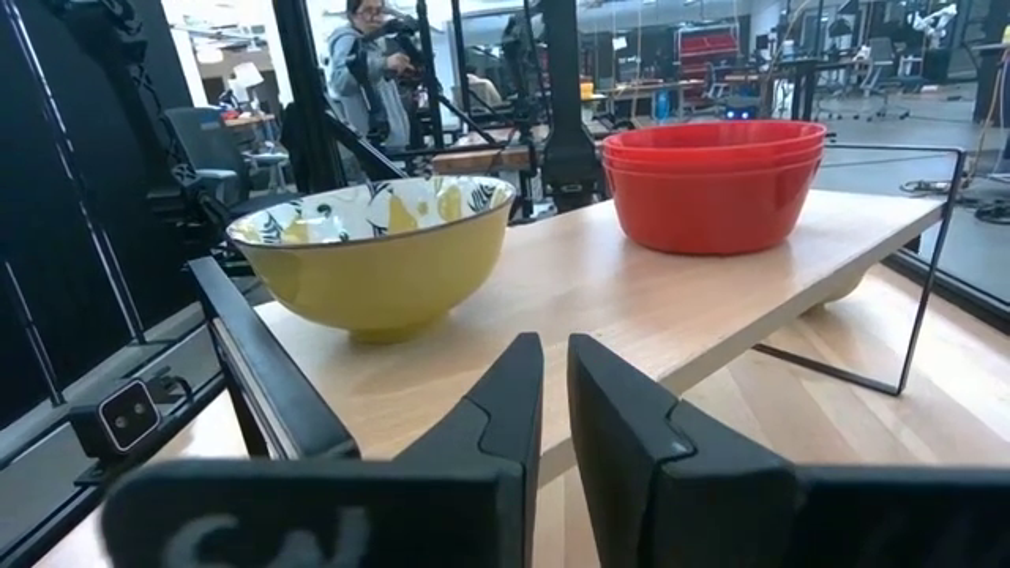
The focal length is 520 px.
the red bowl at pixel (728,213) camera depth: 0.258 metres.
width of the patterned yellow bowl at pixel (373,253): 0.089 metres.
the red bowl at pixel (728,213) ↔ the patterned yellow bowl at pixel (373,253) distance: 0.182 metres.
